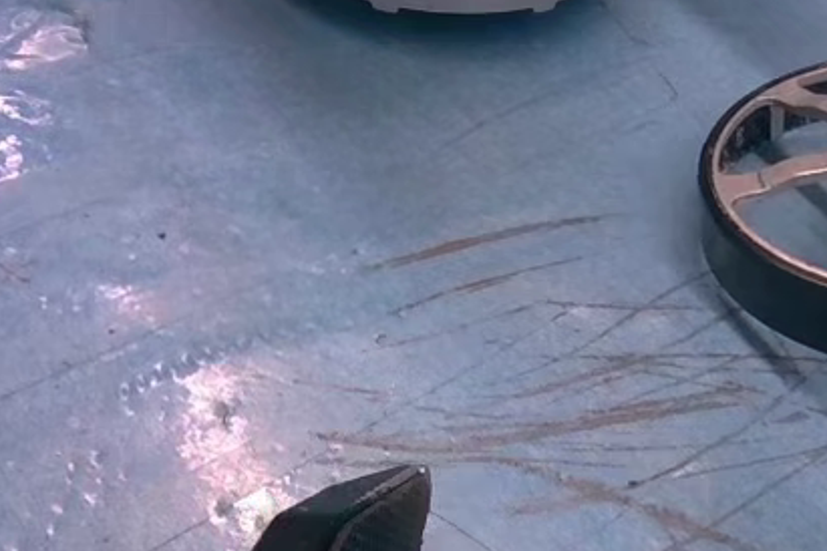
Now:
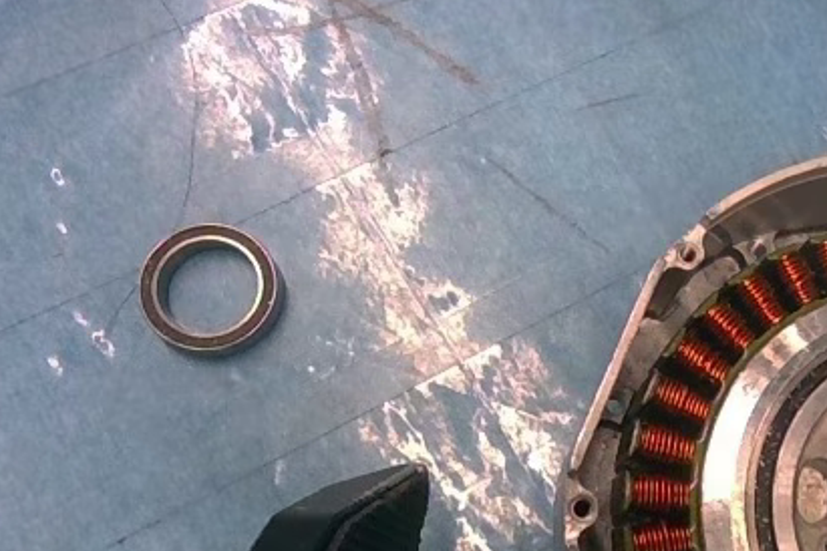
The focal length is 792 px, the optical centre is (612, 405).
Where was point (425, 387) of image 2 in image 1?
out of view
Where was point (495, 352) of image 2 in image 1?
out of view
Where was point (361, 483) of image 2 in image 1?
on the gripper
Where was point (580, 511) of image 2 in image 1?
out of view
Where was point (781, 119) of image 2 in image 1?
out of view
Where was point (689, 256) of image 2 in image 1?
out of view
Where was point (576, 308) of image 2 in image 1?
out of view
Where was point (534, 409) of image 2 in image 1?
out of view
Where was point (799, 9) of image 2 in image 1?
out of view
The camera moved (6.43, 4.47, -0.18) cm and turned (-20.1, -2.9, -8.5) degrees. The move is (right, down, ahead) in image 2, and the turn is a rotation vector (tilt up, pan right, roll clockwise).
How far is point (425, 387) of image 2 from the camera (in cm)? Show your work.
Same point in image 1: out of view, so can't triangulate
Estimated depth ≈ 12.3 cm
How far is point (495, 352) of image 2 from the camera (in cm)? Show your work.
Same point in image 1: out of view, so can't triangulate
Estimated depth ≈ 12.6 cm
